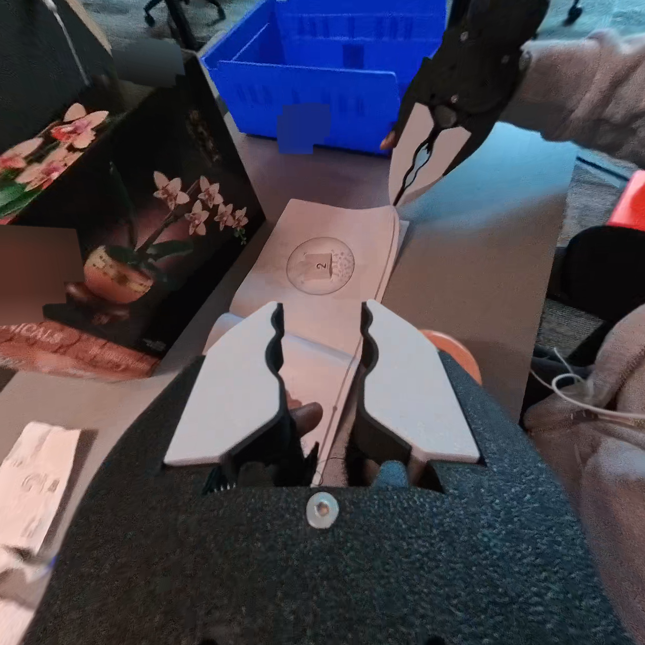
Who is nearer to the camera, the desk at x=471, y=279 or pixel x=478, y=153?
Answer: the desk at x=471, y=279
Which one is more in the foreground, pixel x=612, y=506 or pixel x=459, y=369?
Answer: pixel x=459, y=369
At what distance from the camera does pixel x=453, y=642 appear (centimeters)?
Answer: about 3.6 cm
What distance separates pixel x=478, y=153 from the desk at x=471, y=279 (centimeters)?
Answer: about 21.1 cm
